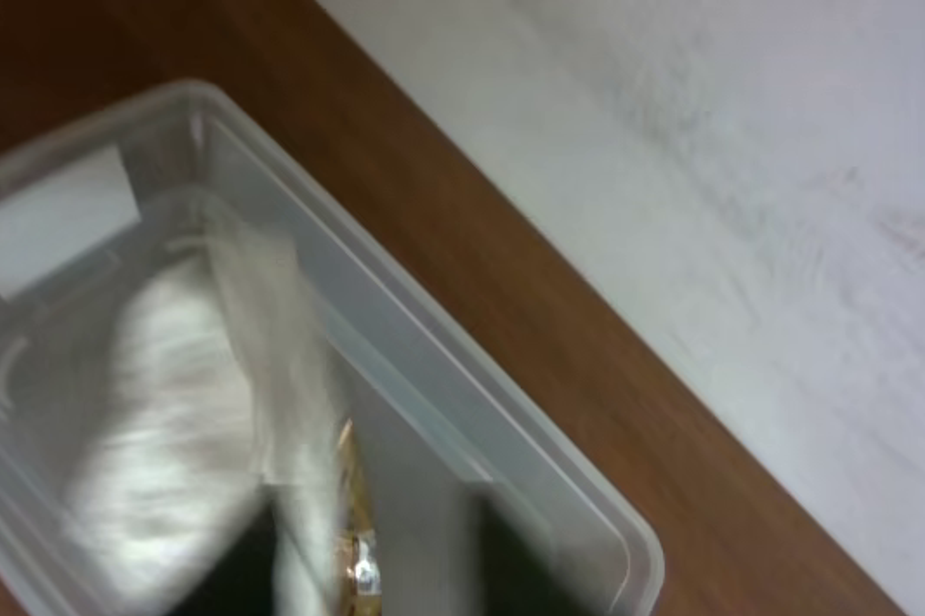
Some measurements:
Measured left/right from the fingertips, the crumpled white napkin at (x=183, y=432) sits 4.0 in to the left.
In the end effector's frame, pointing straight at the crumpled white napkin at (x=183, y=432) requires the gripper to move down.
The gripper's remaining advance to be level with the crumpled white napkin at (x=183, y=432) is 6.3 in.
